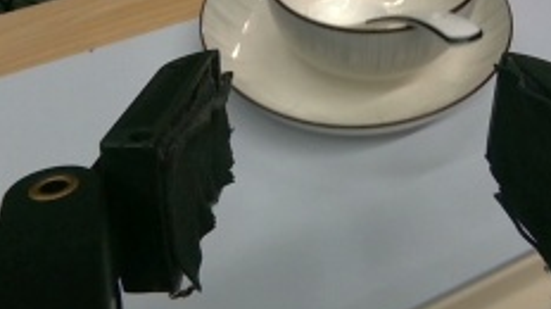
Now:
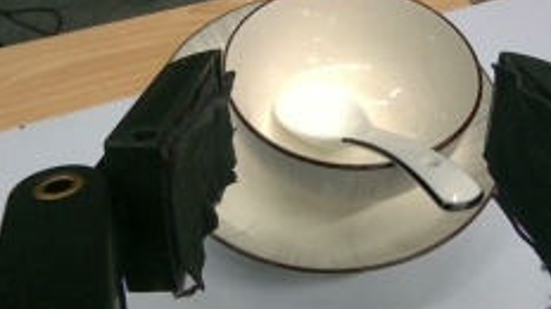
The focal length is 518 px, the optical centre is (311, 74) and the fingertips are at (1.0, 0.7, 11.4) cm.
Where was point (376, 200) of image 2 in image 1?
[398, 70]
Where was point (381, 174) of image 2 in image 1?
[400, 38]
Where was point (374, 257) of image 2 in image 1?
[400, 116]
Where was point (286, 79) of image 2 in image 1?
out of view
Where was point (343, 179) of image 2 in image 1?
[367, 46]
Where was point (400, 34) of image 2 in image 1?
out of view
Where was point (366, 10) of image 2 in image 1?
out of view
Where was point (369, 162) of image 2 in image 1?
[389, 27]
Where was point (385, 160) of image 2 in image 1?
[404, 24]
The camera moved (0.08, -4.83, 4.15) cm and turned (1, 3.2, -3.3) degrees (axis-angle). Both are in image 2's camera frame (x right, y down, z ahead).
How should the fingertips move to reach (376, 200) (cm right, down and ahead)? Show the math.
In image 1: (398, 70)
Lens distortion: small
Without the rotation = (398, 70) rotated by (-1, -3.2, 3.3) degrees = (368, 83)
Parallax in y = 83 - 200 = -117 px
Pixels from centre = 83 - 74 = 9 px
Depth = (focal length * move down - pixels from centre * move ahead) / parallax = (518 * (-4.83) - 9 * 4.15) / (-117) = (-2501.94 - 37.35) / (-117) = -2539.29 / (-117) = 21.7 cm
Right of the camera = (x - centre x) * depth / focal length = (376 - 311) * 21.7 / 518 = 2.7 cm
Down from the camera = (y - centre y) * depth / focal length = (200 - 74) * 21.7 / 518 = 5.3 cm
Offset = (right, down, depth) - fingertips = (2.7, 5.3, 21.7) - (1.0, 0.7, 11.4) = (1.7, 4.6, 10.3) cm
Is that point where the fingertips would close? no
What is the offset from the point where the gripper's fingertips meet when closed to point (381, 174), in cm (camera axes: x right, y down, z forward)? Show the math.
In image 1: (400, 38)
Lens distortion: small
Without the rotation = (400, 38) rotated by (-1, -3.2, 3.3) degrees = (372, 52)
Parallax in y = 52 - 174 = -122 px
Pixels from centre = 52 - 74 = -22 px
Depth = (focal length * move down - pixels from centre * move ahead) / parallax = (518 * (-4.83) - (-22) * 4.15) / (-122) = (-2501.94 - (-91.3)) / (-122) = -2410.64 / (-122) = 19.8 cm
Right of the camera = (x - centre x) * depth / focal length = (381 - 311) * 19.8 / 518 = 2.7 cm
Down from the camera = (y - centre y) * depth / focal length = (174 - 74) * 19.8 / 518 = 3.8 cm
Offset = (right, down, depth) - fingertips = (2.7, 3.8, 19.8) - (1.0, 0.7, 11.4) = (1.7, 3.1, 8.4) cm
Is that point where the fingertips would close? no
